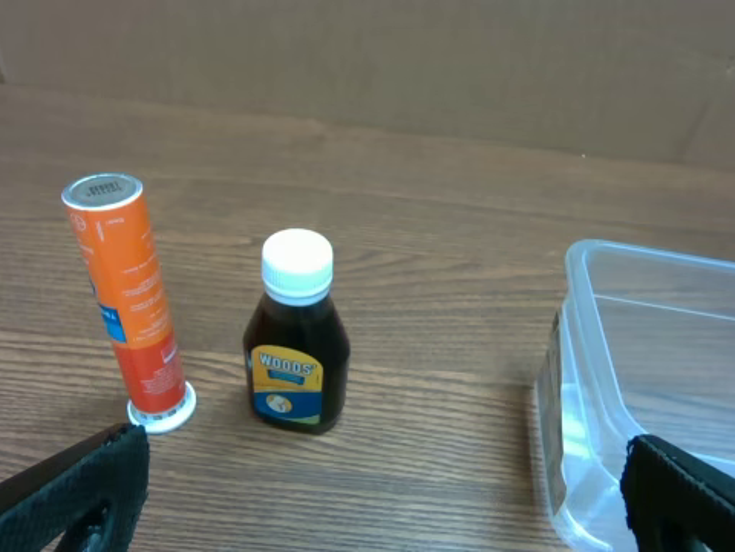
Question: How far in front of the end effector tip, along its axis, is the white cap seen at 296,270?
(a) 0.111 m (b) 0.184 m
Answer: (a) 0.111 m

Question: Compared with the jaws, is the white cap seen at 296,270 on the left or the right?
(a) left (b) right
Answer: (a) left

